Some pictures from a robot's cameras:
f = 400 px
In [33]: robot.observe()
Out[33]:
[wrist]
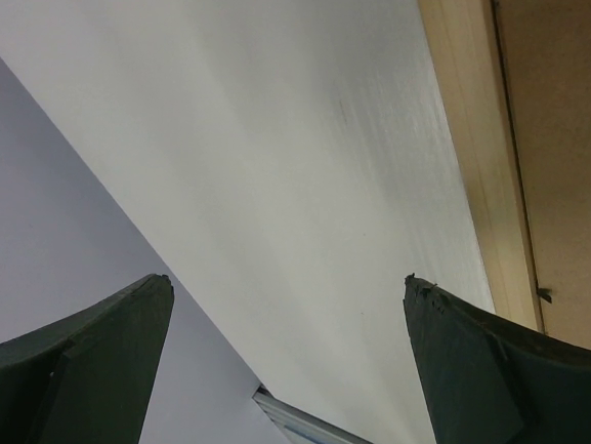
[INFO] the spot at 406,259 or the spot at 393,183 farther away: the spot at 406,259
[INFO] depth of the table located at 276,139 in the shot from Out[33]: 191 mm
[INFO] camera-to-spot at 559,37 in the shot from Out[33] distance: 101 mm
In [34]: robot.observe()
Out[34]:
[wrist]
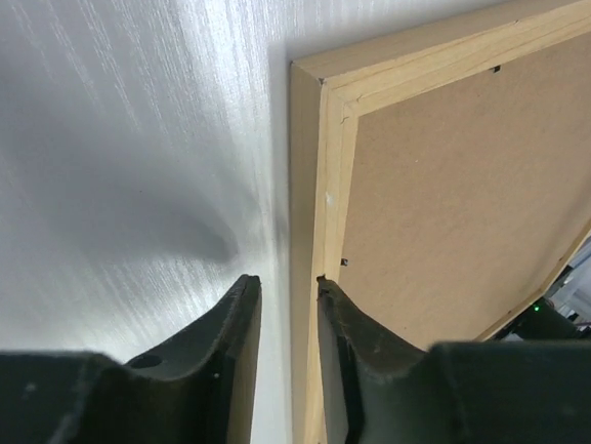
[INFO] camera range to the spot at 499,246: 306 mm
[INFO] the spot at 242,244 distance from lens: 145 mm
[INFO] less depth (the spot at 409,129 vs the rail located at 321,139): the rail located at 321,139
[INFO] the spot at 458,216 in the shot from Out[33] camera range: 163 mm
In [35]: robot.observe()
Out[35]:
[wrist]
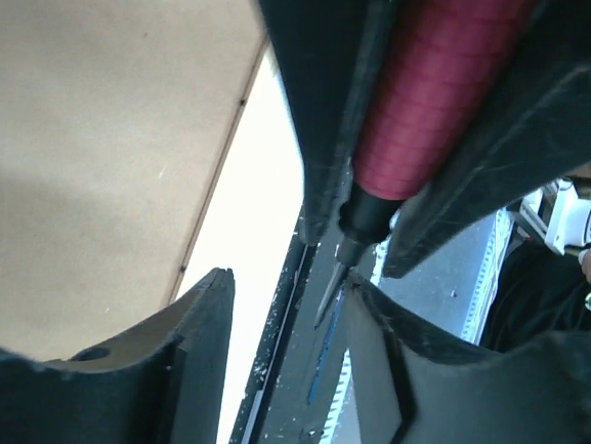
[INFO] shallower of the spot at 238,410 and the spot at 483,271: the spot at 238,410
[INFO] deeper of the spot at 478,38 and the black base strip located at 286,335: the black base strip located at 286,335
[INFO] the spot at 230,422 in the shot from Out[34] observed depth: 76 mm
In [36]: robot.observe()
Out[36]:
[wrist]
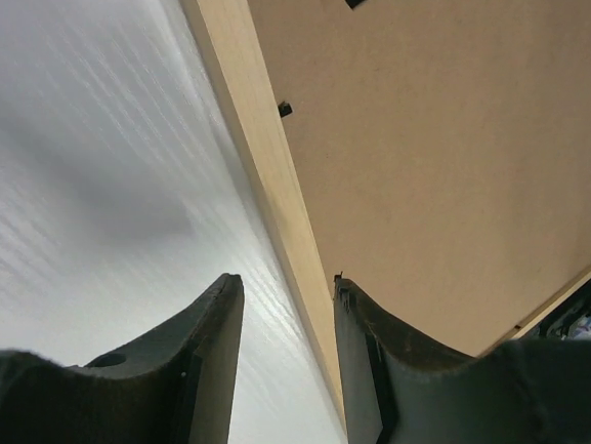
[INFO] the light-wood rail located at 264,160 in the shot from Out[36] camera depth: 151 mm
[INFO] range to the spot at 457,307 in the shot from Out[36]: 311 mm
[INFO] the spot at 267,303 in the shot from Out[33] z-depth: 333 mm
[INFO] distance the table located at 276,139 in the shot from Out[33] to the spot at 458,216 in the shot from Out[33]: 88 mm
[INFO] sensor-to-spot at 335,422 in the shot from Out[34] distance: 84 mm
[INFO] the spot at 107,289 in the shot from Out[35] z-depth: 244 mm
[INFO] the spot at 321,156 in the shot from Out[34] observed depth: 121 mm
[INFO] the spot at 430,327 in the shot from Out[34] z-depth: 331 mm
